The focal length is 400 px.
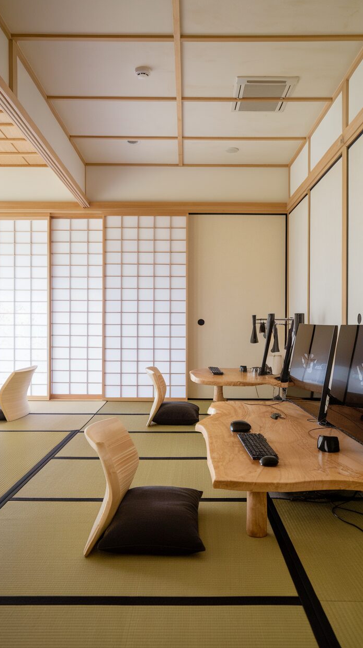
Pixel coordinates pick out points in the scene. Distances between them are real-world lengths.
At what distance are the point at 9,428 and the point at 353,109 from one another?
13.7 feet

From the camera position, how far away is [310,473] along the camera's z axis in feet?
4.58

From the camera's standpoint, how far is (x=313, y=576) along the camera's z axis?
1.71 metres

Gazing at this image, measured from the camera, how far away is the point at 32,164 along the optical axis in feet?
17.4

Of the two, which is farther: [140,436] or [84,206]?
[84,206]

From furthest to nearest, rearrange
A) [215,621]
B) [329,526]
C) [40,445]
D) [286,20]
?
1. [40,445]
2. [286,20]
3. [329,526]
4. [215,621]

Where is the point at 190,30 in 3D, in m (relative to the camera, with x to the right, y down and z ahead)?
(0.06, -2.04, 2.77)

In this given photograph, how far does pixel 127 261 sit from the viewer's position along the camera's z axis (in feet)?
18.0

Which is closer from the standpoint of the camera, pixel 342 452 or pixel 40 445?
pixel 342 452

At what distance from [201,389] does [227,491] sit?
9.72ft

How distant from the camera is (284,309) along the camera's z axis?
5.48 meters

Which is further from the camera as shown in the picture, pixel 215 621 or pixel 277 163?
pixel 277 163

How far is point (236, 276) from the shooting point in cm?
549

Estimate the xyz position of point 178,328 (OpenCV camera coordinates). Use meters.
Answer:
(-0.04, 0.07, 5.48)

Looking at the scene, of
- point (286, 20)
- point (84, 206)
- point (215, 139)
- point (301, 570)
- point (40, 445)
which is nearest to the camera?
point (301, 570)

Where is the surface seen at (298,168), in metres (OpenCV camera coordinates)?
(1.43, -1.90, 4.87)

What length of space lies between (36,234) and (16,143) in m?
1.38

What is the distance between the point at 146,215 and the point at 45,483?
151 inches

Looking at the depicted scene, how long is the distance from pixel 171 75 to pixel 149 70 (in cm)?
19

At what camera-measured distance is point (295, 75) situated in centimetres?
327

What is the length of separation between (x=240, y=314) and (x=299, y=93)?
2.75 m

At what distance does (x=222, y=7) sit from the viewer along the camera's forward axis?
8.35 ft

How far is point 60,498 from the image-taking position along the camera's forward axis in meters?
2.46
